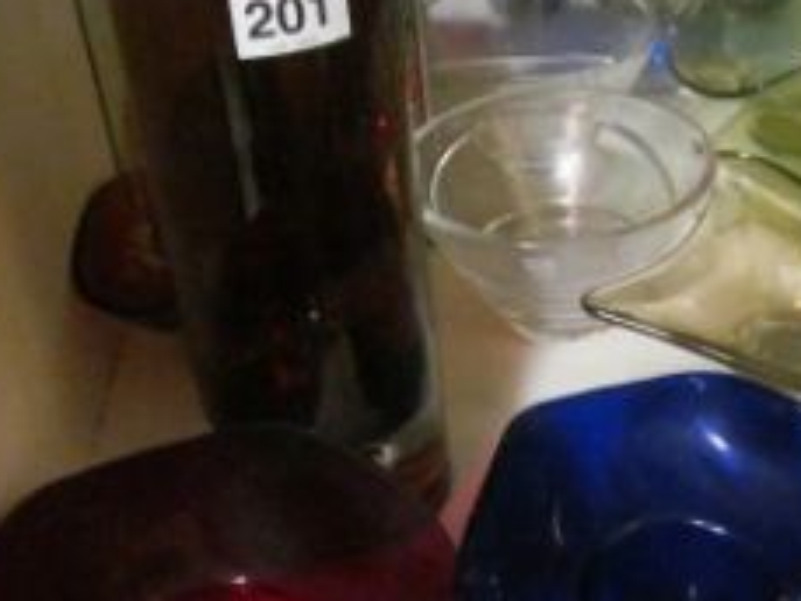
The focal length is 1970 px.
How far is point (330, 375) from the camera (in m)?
0.695
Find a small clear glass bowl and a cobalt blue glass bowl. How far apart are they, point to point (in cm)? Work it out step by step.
Small clear glass bowl: pixel (557, 193), depth ≈ 86.2 cm
Cobalt blue glass bowl: pixel (676, 546), depth ≈ 70.8 cm
Gap in the image plane ≈ 14.4 cm
Depth gap = 86.2 − 70.8 = 15.4 cm
Straight-line distance = √(gap in the image plane² + depth gap²) = √(14.4² + 15.4²) = 21.1 cm
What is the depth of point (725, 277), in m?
0.814
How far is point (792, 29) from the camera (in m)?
1.020
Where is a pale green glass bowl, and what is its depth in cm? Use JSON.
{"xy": [792, 291], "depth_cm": 81.5}
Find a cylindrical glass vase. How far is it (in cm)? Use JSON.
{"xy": [285, 155], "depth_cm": 63.7}
